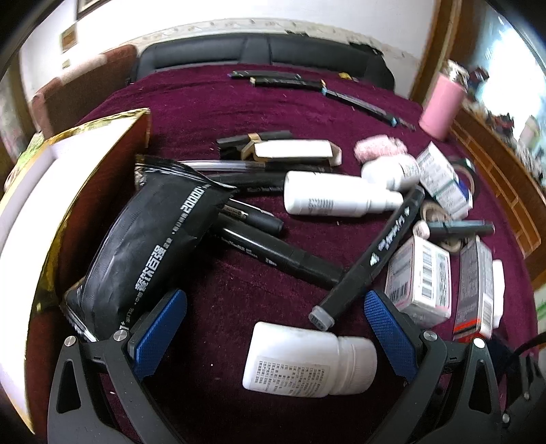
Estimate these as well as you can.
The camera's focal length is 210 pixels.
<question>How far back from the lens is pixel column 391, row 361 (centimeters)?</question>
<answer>7cm</answer>
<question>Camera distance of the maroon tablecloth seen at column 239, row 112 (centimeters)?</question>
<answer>25cm</answer>
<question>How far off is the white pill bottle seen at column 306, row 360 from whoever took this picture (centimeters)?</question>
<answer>7cm</answer>
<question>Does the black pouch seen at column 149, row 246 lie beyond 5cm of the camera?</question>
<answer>Yep</answer>
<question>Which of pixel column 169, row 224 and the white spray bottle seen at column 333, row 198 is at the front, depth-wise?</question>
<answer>Pixel column 169, row 224</answer>
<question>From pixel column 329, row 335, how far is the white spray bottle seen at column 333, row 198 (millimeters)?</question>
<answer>86mm</answer>
